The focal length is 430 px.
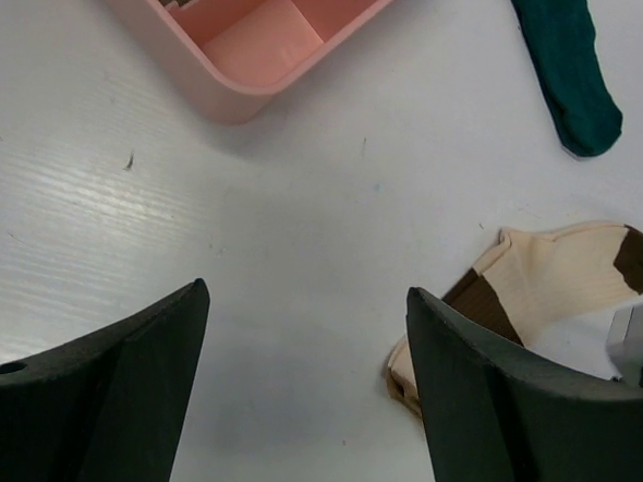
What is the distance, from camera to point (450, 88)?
363 mm

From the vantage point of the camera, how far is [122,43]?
0.885ft

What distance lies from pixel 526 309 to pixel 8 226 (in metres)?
0.395

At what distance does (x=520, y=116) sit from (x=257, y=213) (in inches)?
10.40

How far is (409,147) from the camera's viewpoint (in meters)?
0.344

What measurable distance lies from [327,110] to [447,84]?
0.116 metres

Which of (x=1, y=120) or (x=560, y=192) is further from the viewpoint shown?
(x=560, y=192)

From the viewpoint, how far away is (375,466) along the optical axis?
1.039 feet

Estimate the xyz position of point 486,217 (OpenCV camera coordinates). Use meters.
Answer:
(0.143, -0.020, 0.369)

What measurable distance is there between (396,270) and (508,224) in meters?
0.123

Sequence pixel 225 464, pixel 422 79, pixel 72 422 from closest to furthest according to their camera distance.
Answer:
1. pixel 72 422
2. pixel 225 464
3. pixel 422 79

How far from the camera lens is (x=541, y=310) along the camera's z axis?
386 mm

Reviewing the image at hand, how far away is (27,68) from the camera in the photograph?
0.251 metres

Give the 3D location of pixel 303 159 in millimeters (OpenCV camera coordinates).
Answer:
(-13, -59, 310)

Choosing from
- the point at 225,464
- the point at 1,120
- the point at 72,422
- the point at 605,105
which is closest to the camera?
the point at 72,422

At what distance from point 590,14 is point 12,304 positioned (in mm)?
534

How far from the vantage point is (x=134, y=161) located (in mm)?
269

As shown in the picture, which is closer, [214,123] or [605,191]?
[214,123]

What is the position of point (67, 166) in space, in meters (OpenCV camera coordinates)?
(-0.153, -0.045, 0.255)

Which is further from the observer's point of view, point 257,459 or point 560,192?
point 560,192

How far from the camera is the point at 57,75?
256mm

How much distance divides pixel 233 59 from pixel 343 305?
190 millimetres

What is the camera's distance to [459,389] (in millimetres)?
90
